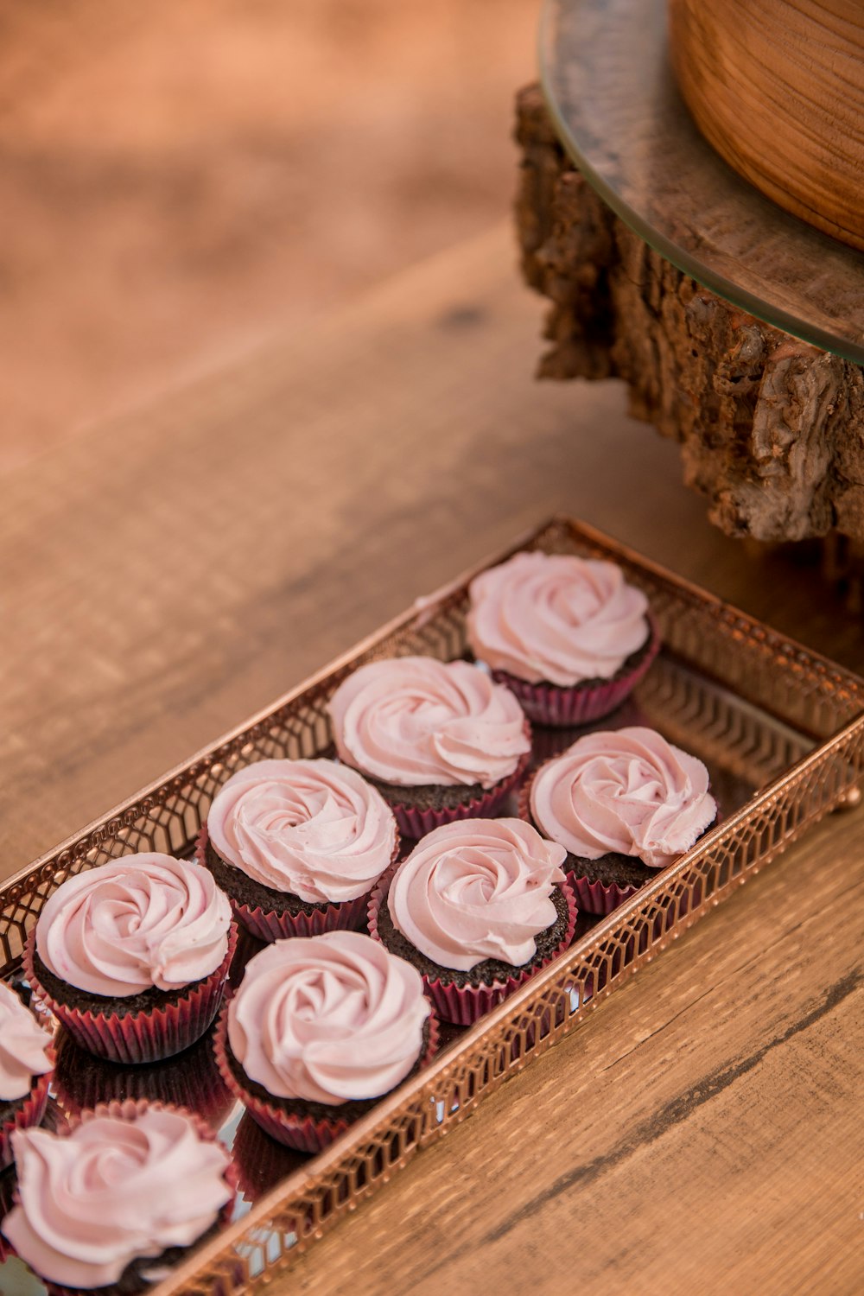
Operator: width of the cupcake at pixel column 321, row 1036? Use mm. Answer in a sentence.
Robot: Side to side, the width of the cupcake at pixel column 321, row 1036 is about 69 mm.
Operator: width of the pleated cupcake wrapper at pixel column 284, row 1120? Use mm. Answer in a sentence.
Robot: Side to side, the width of the pleated cupcake wrapper at pixel column 284, row 1120 is about 64 mm.
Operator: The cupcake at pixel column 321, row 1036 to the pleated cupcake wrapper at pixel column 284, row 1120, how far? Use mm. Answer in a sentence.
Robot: Measured point to point, the cupcake at pixel column 321, row 1036 and the pleated cupcake wrapper at pixel column 284, row 1120 are 31 mm apart.
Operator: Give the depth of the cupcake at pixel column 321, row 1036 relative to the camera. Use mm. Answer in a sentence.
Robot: Measured from the camera, the cupcake at pixel column 321, row 1036 is 716 mm away.
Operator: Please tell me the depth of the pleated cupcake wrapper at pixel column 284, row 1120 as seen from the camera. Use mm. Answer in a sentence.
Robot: The estimated depth of the pleated cupcake wrapper at pixel column 284, row 1120 from the camera is 720 mm.
